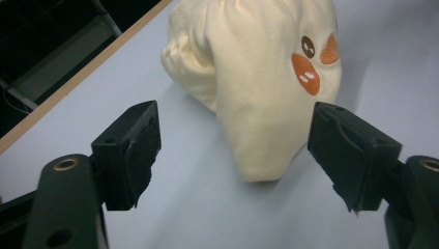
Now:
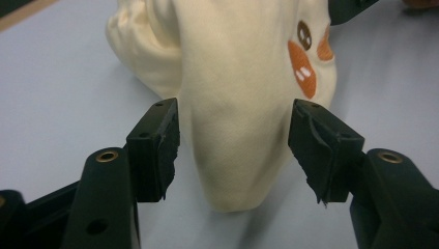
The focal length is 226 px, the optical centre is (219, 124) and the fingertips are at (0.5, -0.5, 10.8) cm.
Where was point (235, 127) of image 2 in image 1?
[255, 119]
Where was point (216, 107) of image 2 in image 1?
[241, 106]
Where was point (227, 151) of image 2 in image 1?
[250, 138]
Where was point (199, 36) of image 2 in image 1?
[225, 60]
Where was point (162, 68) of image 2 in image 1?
[203, 82]
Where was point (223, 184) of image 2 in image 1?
[249, 161]
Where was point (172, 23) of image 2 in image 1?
[207, 50]
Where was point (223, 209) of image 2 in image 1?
[250, 178]
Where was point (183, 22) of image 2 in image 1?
[214, 50]
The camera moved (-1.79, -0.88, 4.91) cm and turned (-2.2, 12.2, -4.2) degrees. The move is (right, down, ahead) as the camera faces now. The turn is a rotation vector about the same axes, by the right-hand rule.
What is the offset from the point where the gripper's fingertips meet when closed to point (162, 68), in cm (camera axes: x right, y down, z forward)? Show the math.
Match in image 1: (203, 82)
Lens distortion: small
Corrected for the turn = (203, 82) rotated by (2.2, -12.2, 4.2) degrees = (156, 68)
Shift in x = 156 - 162 = -6 px, too small to triangulate
Depth ≈ 14.3 cm
Right of the camera = (x - centre x) · depth / focal length = (162 - 219) · 14.3 / 226 = -3.6 cm
Down from the camera = (y - centre y) · depth / focal length = (68 - 124) · 14.3 / 226 = -3.5 cm
Offset = (right, down, depth) - fingertips = (-3.6, -3.5, 14.3) - (0.5, -0.5, 10.8) = (-4.1, -3.0, 3.5) cm
Would the fingertips close on that exact spot? no
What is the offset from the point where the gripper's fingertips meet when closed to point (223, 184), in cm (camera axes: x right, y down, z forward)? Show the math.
Match in image 1: (249, 161)
Lens distortion: small
Corrected for the turn = (249, 161) rotated by (2.2, -12.2, 4.2) degrees = (198, 152)
Shift in y = 152 - 184 = -32 px
Pixels from centre = 152 - 124 = 28 px
Depth = (focal length · move down - pixels from centre · move ahead) / shift = (226 · (-0.88) - 28 · 4.91) / (-32) = (-198.88 - 137.48) / (-32) = -336.36 / (-32) = 10.5 cm
Right of the camera = (x - centre x) · depth / focal length = (223 - 219) · 10.5 / 226 = 0.2 cm
Down from the camera = (y - centre y) · depth / focal length = (184 - 124) · 10.5 / 226 = 2.8 cm
Offset = (right, down, depth) - fingertips = (0.2, 2.8, 10.5) - (0.5, -0.5, 10.8) = (-0.3, 3.3, -0.3) cm
Would the fingertips close on that exact spot? no
